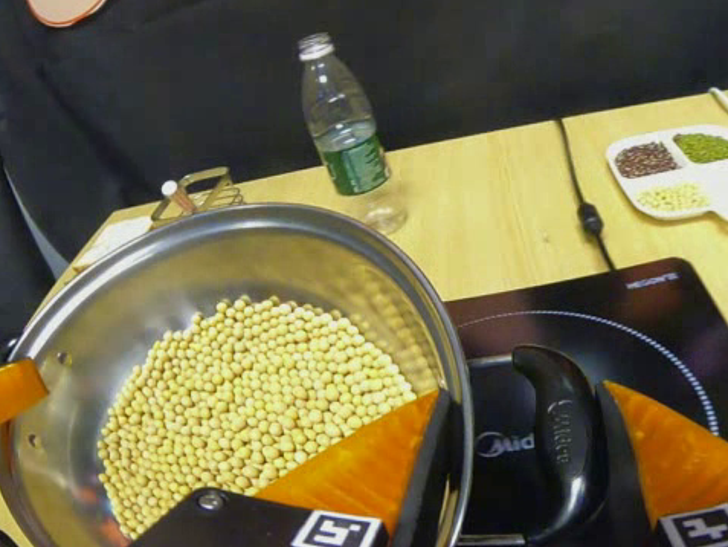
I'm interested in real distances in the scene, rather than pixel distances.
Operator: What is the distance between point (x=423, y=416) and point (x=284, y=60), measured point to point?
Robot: 26.2 in
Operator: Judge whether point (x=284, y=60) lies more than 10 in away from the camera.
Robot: yes
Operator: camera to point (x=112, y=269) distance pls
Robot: 11.1 in
